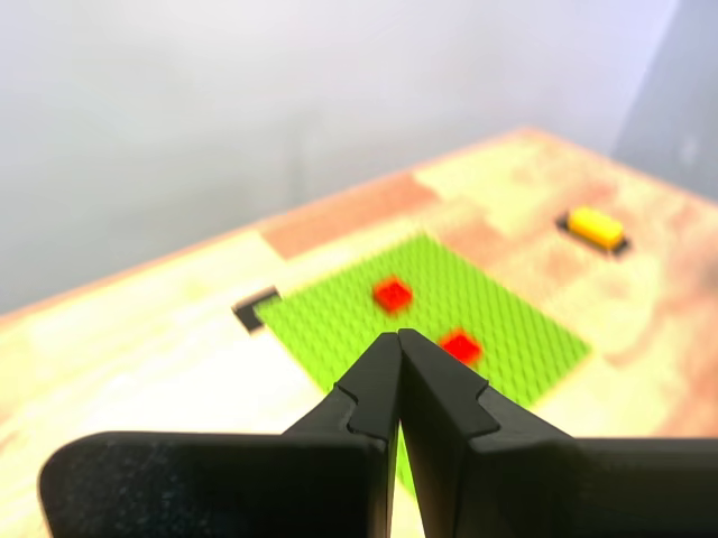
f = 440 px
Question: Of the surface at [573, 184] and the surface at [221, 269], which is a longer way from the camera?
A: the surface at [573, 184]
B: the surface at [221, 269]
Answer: A

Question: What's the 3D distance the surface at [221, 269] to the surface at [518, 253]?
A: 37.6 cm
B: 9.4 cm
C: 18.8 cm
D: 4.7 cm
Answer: A

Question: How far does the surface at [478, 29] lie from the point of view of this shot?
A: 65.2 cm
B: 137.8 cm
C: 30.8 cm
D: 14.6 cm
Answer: B

